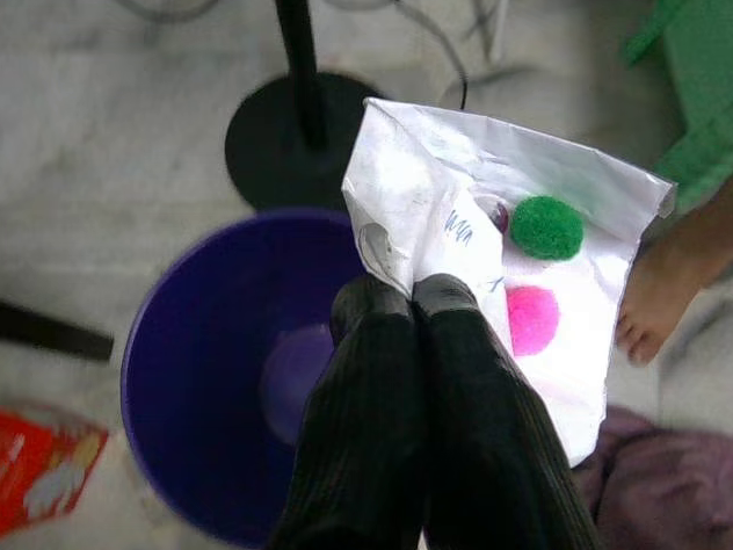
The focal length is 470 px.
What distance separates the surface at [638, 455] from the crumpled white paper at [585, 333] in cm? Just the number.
54.7
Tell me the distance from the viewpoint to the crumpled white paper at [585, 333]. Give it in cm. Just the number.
14.4
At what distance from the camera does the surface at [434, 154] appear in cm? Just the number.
12.5
